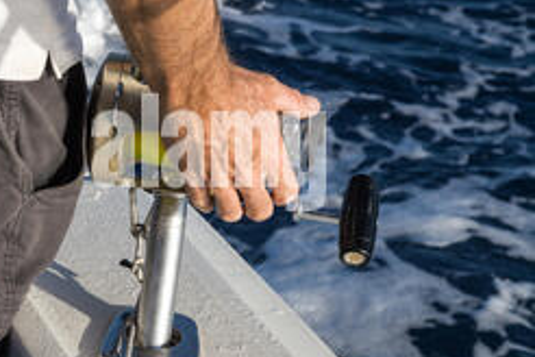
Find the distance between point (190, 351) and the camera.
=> 131 cm from the camera.
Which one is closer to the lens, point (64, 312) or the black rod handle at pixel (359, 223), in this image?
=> The black rod handle at pixel (359, 223) is closer.
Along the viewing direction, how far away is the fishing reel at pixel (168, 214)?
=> It's about 123 cm away.
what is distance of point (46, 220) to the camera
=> Roughly 130 cm.
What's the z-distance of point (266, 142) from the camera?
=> Roughly 116 cm from the viewpoint.
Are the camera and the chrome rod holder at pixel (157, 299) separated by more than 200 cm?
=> Nope
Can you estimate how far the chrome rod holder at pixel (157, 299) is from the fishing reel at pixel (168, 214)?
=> 7 cm or so.
